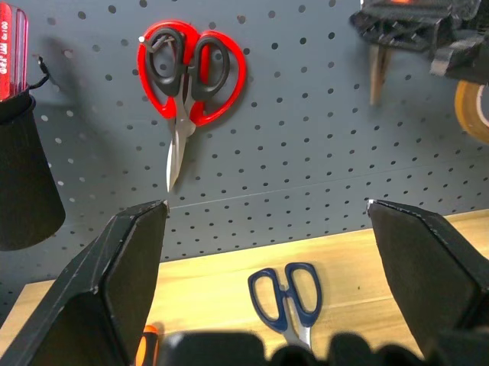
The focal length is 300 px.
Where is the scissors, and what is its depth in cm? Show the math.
Position in the image: (283, 325)
Endpoints: (258, 315), (322, 301)
Apparent size = √((322 - 258)² + (315 - 301)²) = 66 px
Real size ≈ 7.3 cm
Depth = focal length × real size / apparent size = 300 × 7.3 / 66 = 33.2 cm
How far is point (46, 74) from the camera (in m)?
0.252
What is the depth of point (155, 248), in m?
0.092
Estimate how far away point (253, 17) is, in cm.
24.1
